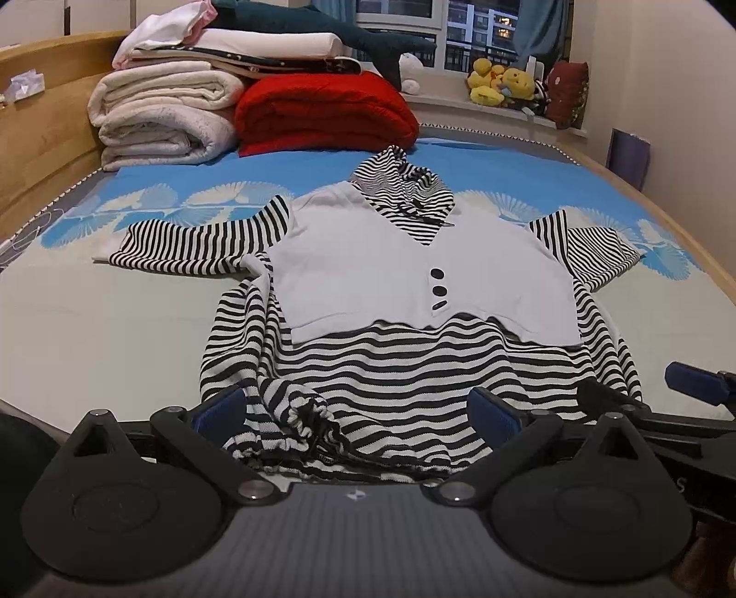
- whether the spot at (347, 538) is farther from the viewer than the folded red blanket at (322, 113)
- no
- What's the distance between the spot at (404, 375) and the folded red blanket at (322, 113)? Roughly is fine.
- roughly 87 cm
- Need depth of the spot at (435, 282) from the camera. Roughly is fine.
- roughly 48 cm
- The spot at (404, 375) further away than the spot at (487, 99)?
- no
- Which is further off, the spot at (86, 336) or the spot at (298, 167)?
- the spot at (298, 167)
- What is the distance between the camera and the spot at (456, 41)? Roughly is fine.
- roughly 173 cm
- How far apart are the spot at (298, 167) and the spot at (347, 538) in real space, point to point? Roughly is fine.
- roughly 95 cm
